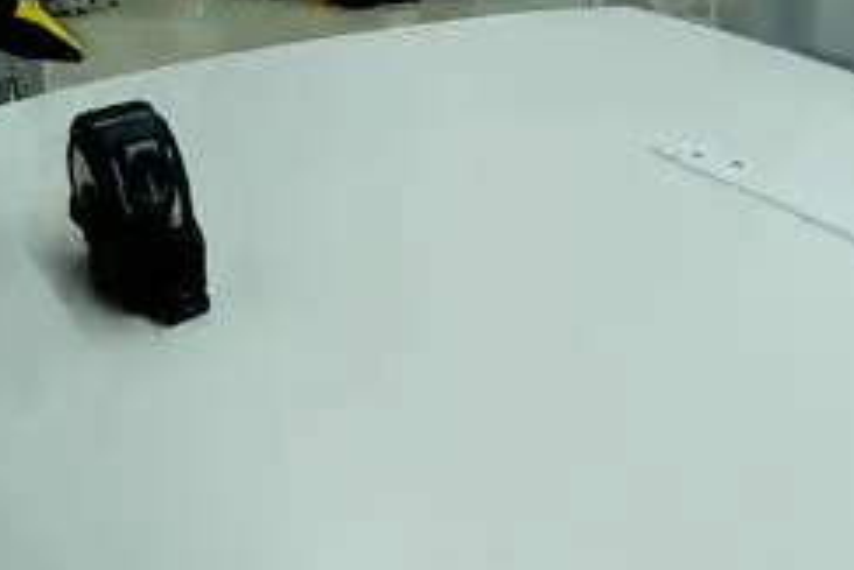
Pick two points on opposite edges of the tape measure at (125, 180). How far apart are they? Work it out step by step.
True size: about 10.3 cm
Opposite edges: (106, 105), (159, 316)
Size in the image = sqrt((159 - 106)^2 + (316 - 105)^2) = 218 px
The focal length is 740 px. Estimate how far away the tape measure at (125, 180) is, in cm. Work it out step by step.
Depth = focal length * true size / size in the image = 740 * 10.3 / 218 = 35.0 cm
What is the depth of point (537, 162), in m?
0.507
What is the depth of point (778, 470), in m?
0.249
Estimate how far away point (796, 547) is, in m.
0.216
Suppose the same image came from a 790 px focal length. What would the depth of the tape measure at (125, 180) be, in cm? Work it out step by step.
Depth = focal length * true size / size in the image = 790 * 10.3 / 218 = 37.3 cm
